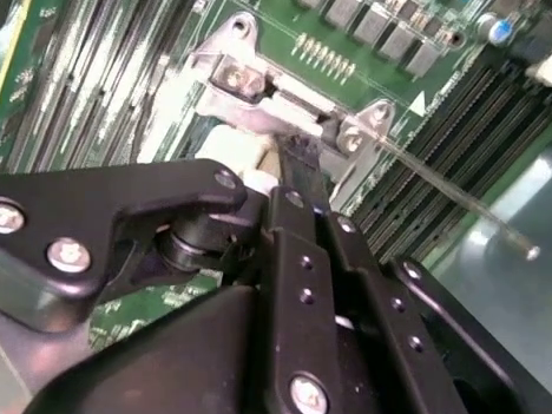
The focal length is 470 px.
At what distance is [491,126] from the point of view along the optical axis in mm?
166

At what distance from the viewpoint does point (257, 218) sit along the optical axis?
0.387ft

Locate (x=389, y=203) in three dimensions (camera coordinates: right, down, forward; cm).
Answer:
(4.4, -0.1, 18.2)

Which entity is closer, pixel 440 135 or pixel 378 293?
pixel 378 293

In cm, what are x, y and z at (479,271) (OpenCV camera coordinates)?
(7.9, 2.5, 18.4)

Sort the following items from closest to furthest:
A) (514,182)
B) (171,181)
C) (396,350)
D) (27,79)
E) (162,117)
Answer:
(396,350) → (171,181) → (27,79) → (162,117) → (514,182)

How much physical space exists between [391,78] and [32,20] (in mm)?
108

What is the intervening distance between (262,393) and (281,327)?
13mm

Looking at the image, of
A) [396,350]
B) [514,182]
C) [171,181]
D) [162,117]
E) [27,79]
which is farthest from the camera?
[514,182]

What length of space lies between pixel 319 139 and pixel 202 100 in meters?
0.041

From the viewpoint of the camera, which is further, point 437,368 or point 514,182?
point 514,182

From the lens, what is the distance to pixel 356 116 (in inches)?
6.34

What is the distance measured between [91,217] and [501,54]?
13.3cm

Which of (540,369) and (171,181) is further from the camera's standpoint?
(540,369)

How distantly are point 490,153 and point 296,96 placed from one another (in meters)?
0.075

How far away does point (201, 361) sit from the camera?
0.068m

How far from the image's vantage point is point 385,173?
175 mm

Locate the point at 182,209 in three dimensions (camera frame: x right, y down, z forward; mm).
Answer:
(-20, 0, 100)

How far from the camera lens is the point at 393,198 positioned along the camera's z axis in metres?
0.181

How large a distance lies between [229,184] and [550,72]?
4.02 inches

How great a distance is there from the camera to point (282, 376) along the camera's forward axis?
0.210 ft

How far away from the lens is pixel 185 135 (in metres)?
0.158

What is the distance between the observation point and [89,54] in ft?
0.462
